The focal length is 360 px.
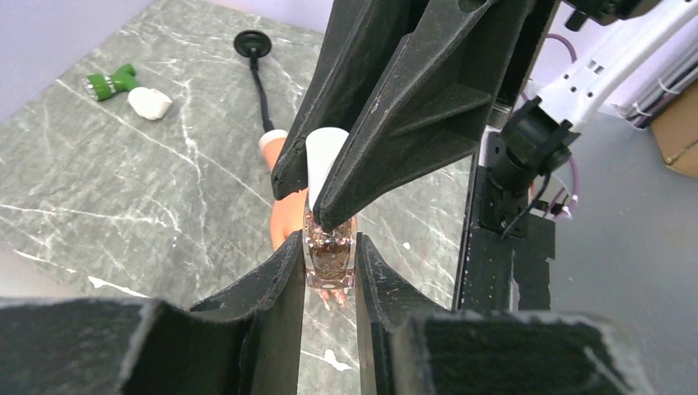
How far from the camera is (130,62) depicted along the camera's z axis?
630 mm

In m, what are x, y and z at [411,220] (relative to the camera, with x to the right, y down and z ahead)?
(0.091, 0.030, 0.512)

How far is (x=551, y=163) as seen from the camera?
447 millimetres

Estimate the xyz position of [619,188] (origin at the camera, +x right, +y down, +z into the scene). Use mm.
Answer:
(452, -20, 586)

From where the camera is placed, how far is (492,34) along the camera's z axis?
12.0cm

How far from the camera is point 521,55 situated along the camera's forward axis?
0.133 meters

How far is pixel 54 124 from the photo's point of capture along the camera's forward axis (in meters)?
0.538

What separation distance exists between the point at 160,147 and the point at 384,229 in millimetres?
359

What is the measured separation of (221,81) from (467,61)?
1.928ft

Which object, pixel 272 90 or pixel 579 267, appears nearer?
pixel 579 267

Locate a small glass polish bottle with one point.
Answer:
[330,253]

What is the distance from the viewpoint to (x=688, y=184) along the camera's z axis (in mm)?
607

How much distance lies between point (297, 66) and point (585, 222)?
1.837 feet

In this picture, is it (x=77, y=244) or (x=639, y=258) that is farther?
(x=639, y=258)

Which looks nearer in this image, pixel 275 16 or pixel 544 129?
pixel 544 129

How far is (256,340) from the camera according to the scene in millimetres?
60

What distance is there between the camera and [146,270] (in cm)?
43.2

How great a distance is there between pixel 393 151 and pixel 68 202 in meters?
0.523
